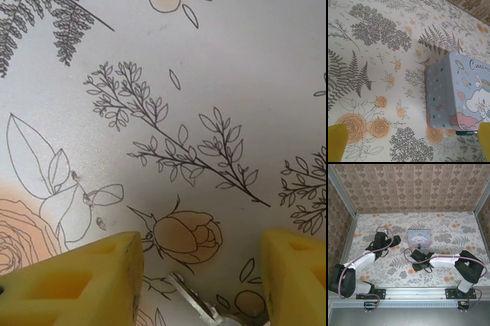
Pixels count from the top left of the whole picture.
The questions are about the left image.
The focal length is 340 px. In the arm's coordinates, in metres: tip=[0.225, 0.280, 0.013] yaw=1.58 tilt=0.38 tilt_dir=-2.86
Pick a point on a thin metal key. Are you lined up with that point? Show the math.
Thin metal key: at (205, 307)
Going straight down, the gripper lands at: (202, 244)
Gap right in the picture ≈ 0.000 m
Gap up in the picture ≈ -0.018 m
Picture right, in the arm's axes = (cos(yaw), sin(yaw)) = (cos(1.58), sin(1.58)) = (-0.009, 1.000)
Picture up, in the arm's axes = (-sin(yaw), cos(yaw)) = (-1.000, -0.009)
Move = gap right · picture right + gap up · picture up = 0.000 · (-0.009, 1.000) + (-0.018) · (-1.000, -0.009) = (0.018, 0.000) m
Goal = tip + move = (0.225, 0.280) + (0.018, 0.000) = (0.243, 0.280) m
Length of the move = √(0.018² + 0.000²) = 0.018 m
Lined up (within 0.02 m)? 0.018 < 0.02, so yes
